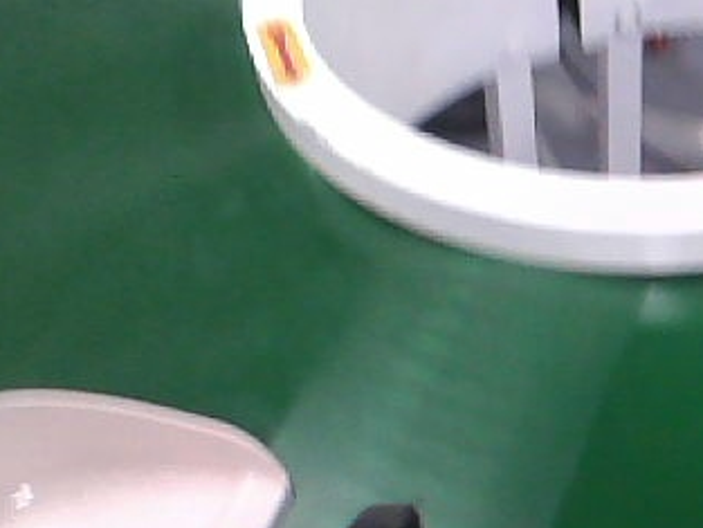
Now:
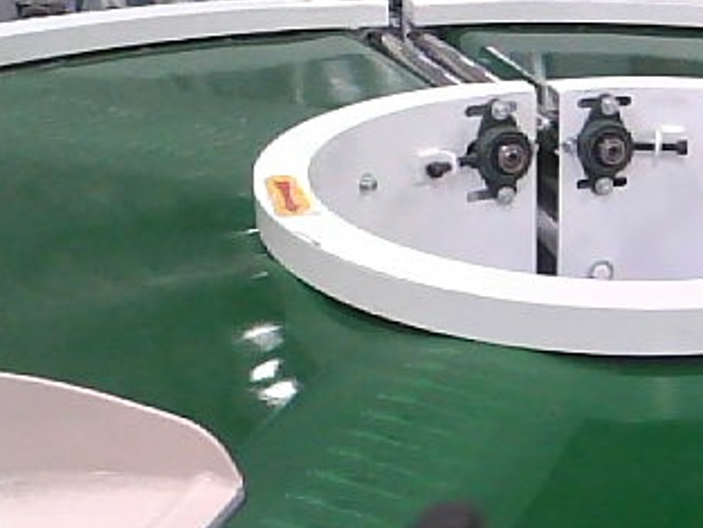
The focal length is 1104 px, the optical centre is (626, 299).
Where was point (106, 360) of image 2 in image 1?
[129, 297]
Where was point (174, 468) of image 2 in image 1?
[219, 465]
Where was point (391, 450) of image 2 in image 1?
[428, 418]
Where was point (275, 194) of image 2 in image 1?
[271, 51]
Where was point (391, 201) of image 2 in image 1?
out of view
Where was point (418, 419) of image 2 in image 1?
[451, 371]
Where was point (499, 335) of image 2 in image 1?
[525, 250]
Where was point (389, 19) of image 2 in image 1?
out of view
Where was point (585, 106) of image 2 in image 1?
out of view
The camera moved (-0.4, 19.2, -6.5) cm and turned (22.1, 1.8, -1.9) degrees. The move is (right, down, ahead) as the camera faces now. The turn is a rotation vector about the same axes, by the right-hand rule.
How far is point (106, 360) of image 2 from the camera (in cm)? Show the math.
Match in image 1: (129, 297)
Lens distortion: small
Corrected for the turn = (129, 297) rotated by (-22.1, -1.8, 1.9) degrees = (39, 729)
Parallax in y = 729 - 360 = 369 px
Pixels from centre = 729 - 299 = 430 px
Depth = (focal length × move down - pixels from centre × move ahead) / parallax = (1104 × 19.2 - 430 × (-6.5)) / 369 = (21196.8 - (-2795)) / 369 = 23991.8 / 369 = 65.0 cm
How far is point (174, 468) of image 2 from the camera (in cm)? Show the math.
Match in image 1: (219, 465)
Lens distortion: small
Corrected for the turn = (219, 465) rotated by (-22.1, -1.8, 1.9) degrees = (101, 941)
Parallax in y = 941 - 468 = 473 px
Pixels from centre = 941 - 299 = 642 px
Depth = (focal length × move down - pixels from centre × move ahead) / parallax = (1104 × 19.2 - 642 × (-6.5)) / 473 = (21196.8 - (-4173)) / 473 = 25369.8 / 473 = 53.6 cm
